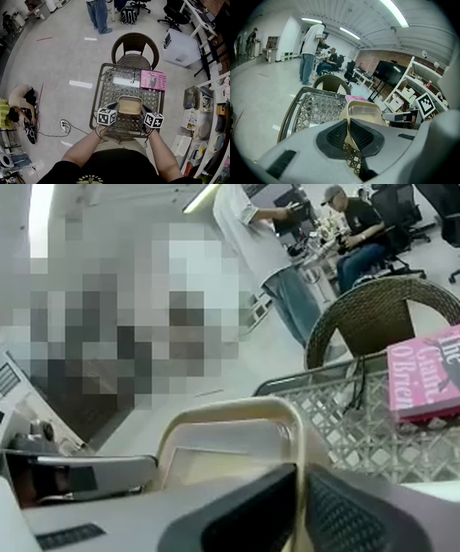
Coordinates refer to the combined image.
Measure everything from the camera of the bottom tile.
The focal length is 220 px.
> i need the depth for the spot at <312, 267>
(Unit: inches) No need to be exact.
63in
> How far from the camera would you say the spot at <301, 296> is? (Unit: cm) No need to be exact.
142cm
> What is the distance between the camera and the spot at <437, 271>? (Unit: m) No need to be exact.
1.45m
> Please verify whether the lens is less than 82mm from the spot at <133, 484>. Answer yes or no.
No
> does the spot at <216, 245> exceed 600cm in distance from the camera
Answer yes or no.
No
